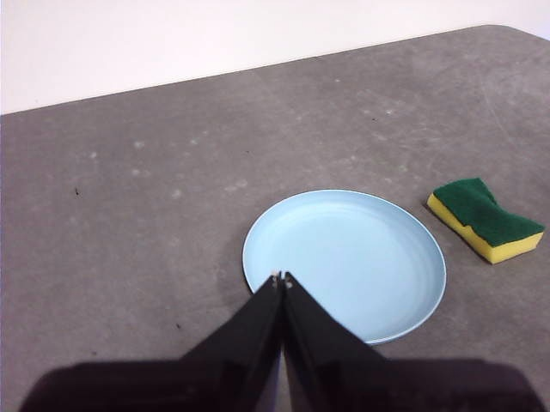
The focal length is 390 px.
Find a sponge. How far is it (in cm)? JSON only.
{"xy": [485, 218], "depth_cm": 43.4}
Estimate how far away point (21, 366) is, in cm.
33.6
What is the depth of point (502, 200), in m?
0.504
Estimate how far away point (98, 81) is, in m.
0.708
